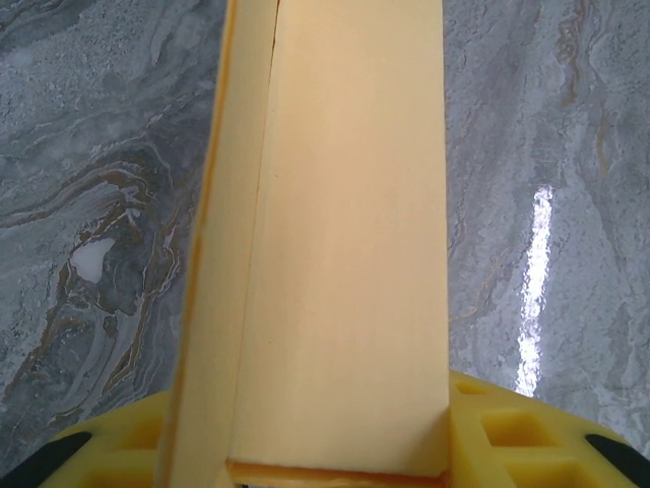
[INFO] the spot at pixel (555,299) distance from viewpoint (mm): 174
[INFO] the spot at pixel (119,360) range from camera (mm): 173
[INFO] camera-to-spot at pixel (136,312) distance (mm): 178
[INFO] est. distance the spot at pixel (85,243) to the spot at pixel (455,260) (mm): 173
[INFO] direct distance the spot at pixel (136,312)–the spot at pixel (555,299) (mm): 186
